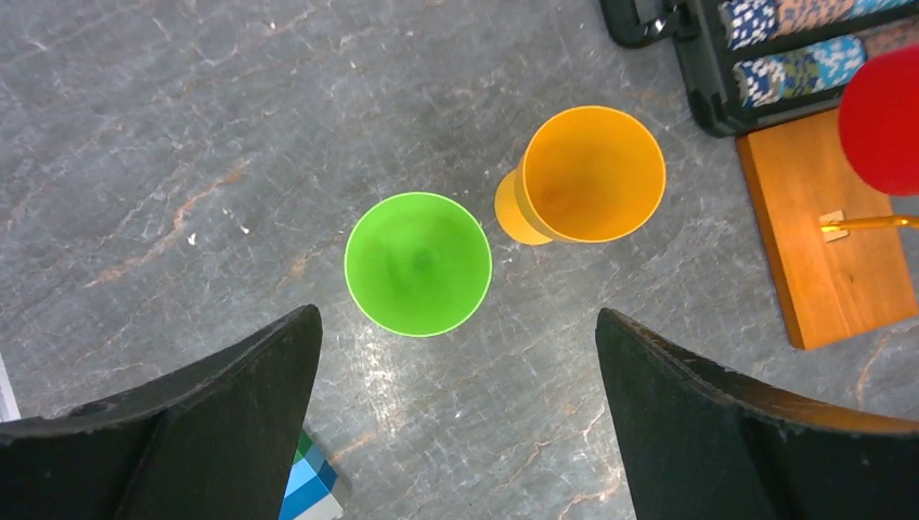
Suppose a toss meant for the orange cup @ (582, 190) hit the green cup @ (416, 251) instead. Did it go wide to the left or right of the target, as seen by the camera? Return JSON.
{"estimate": "left"}
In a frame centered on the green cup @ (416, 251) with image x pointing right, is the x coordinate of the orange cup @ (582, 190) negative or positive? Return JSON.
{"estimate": "positive"}
